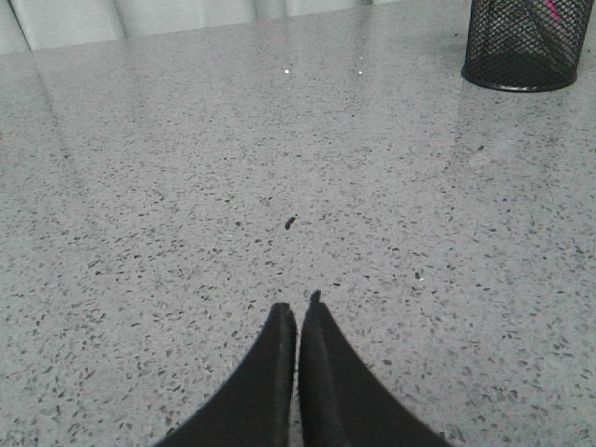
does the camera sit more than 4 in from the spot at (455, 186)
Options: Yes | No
Yes
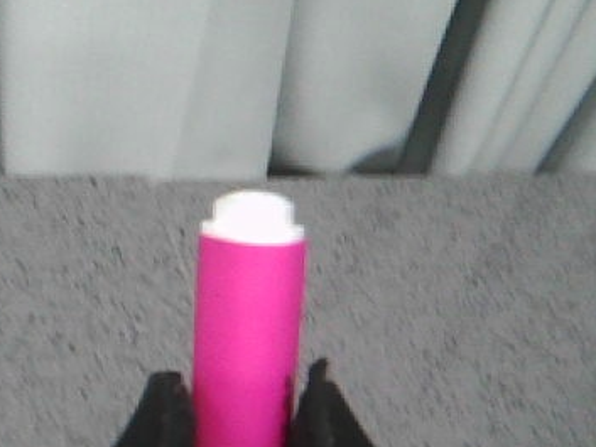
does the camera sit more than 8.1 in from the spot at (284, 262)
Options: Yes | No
No
